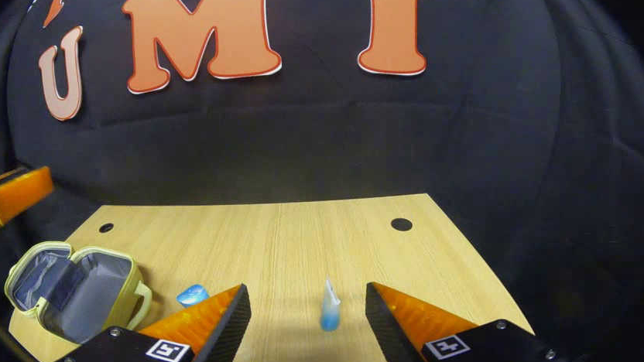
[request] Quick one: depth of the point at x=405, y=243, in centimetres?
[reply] Roughly 53.0 cm from the viewpoint.
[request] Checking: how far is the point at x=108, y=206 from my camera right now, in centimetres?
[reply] Roughly 60.9 cm from the viewpoint.
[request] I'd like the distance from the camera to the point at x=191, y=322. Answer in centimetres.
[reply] Roughly 9.2 cm from the viewpoint.
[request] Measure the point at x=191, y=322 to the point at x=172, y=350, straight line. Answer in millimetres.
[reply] Roughly 33 mm in a straight line.
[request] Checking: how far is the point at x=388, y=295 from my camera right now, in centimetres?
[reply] Looks like 12.9 cm.
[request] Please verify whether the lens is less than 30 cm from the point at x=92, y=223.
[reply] No
